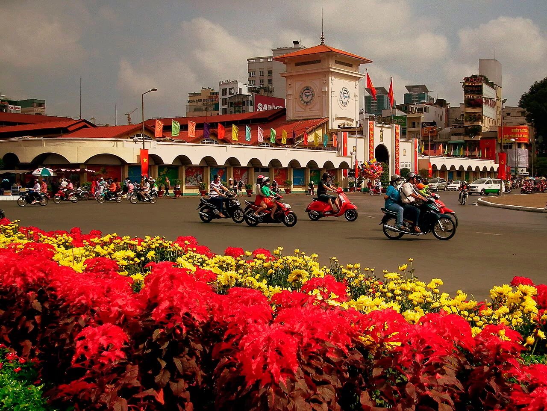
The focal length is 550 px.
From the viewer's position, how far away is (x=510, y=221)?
18.6 m

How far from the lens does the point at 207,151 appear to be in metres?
47.1

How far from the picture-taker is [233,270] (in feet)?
20.1

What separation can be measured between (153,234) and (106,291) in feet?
34.6

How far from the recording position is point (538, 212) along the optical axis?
77.4 feet

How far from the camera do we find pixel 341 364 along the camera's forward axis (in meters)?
2.64

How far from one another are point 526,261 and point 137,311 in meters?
8.21

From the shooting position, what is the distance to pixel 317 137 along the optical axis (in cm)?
5866

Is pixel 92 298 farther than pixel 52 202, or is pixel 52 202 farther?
pixel 52 202

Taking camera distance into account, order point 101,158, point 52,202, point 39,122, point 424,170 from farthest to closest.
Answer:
point 424,170 → point 39,122 → point 101,158 → point 52,202

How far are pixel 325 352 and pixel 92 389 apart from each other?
1139 mm

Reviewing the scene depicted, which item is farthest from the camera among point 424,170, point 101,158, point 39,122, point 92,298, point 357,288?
point 424,170

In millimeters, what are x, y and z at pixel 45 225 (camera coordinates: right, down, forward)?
(-6882, 606, 16516)

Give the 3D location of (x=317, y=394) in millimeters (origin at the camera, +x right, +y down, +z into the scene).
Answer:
(196, 838, 2422)

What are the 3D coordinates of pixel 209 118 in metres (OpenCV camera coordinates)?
(-8.28, -11.24, 70.88)

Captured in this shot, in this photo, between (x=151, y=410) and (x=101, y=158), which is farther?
(x=101, y=158)

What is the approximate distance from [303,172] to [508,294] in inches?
2089

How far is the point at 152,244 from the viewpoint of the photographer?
7766 millimetres

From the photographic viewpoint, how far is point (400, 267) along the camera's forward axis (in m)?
5.44

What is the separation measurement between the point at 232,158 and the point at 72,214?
94.3 feet

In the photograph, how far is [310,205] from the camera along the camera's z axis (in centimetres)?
1894

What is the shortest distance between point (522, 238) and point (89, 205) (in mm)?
21856
